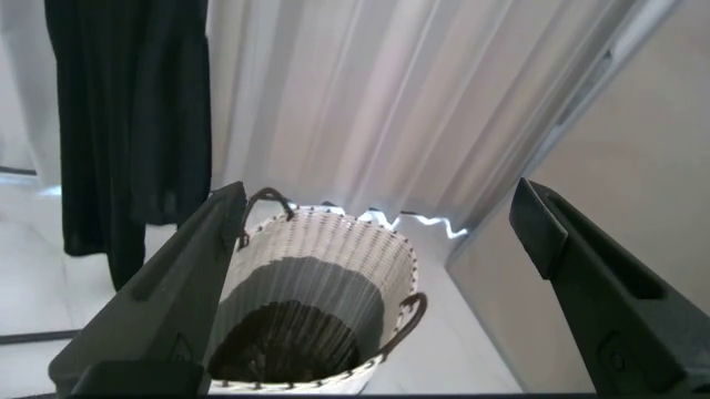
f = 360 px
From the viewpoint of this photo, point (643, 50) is 1.04 m away.
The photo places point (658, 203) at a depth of 0.95 m.
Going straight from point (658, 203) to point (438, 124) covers 0.73 m.
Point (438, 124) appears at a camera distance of 1.41 m.
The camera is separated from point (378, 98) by 1.28 m.
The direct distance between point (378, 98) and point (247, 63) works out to 0.46 m.
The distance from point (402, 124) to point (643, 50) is 0.76 m.
